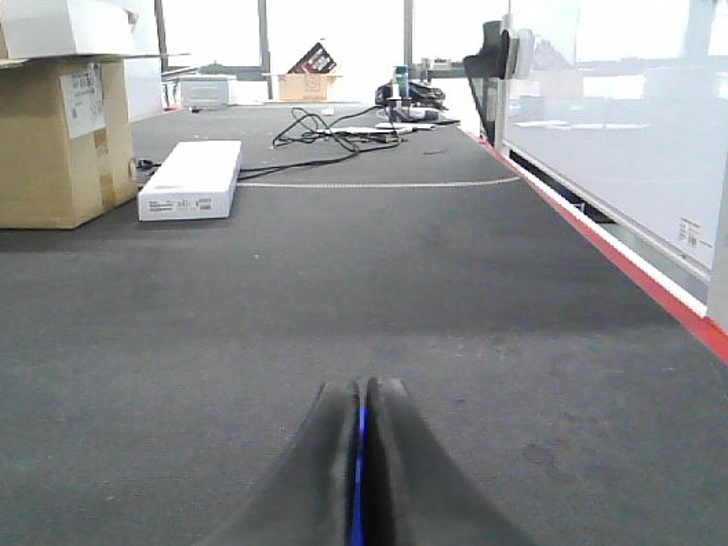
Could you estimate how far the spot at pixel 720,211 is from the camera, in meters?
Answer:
0.663 meters
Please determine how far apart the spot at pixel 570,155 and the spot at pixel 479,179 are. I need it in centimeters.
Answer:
21.1 centimeters
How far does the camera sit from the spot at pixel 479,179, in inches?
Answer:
54.5 inches
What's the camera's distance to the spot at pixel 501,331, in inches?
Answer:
26.1 inches
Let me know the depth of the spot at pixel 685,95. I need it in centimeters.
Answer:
76.3 centimeters
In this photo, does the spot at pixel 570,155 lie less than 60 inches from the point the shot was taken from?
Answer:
Yes
